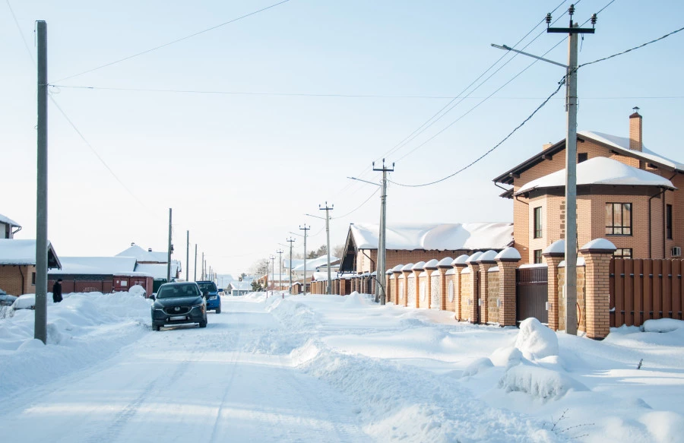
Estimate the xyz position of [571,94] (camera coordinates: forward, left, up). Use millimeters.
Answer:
(15031, -5382, 2981)

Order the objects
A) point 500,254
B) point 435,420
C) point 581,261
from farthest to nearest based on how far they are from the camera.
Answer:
point 500,254, point 581,261, point 435,420

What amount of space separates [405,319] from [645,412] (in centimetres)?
1607

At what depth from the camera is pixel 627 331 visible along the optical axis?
15.0 m

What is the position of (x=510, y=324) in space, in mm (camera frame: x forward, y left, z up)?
(19250, -5064, -3086)

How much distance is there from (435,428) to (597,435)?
63.3 inches

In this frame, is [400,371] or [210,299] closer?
[400,371]

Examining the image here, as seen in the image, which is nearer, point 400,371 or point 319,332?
point 400,371

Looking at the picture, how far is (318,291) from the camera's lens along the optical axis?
7819 centimetres

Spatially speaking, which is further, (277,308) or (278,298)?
(278,298)

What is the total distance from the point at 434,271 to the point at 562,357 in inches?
659

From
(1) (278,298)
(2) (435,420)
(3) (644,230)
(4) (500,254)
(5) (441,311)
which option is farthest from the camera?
(1) (278,298)

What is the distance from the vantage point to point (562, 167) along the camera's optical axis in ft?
126

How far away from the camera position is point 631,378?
960 cm

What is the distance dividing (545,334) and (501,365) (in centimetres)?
129

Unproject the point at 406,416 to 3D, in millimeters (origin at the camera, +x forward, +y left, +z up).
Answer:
(7504, -762, -2281)

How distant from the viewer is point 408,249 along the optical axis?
53.9 meters

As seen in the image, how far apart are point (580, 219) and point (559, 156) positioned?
320 inches

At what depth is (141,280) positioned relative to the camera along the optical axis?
203 feet

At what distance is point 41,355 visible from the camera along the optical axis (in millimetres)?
12734

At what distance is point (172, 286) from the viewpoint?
80.4 ft

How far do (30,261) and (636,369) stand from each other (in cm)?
4166

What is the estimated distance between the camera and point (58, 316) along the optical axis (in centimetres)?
2202
